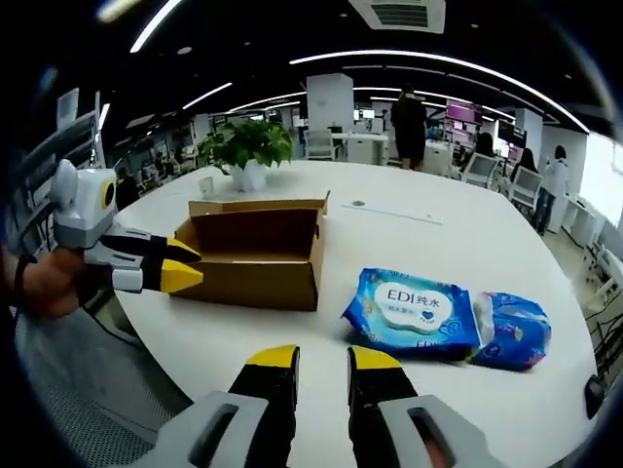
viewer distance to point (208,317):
0.28 m.
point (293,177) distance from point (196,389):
0.86 m.
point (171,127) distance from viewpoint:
4.02 m.
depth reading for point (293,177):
0.88 m.
